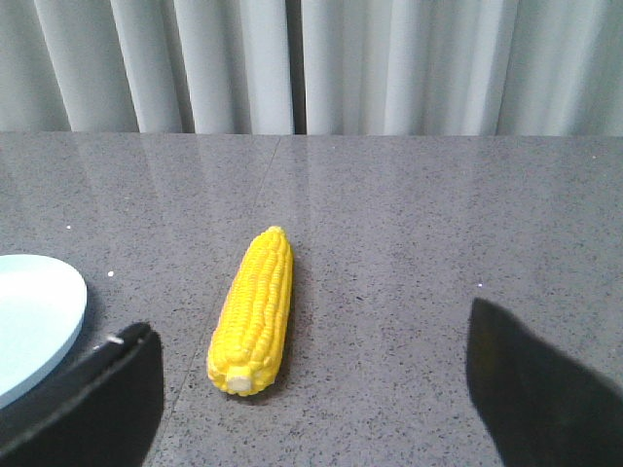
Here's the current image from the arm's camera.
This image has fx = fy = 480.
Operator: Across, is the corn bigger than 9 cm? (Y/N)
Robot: N.
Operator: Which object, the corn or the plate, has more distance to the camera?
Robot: plate
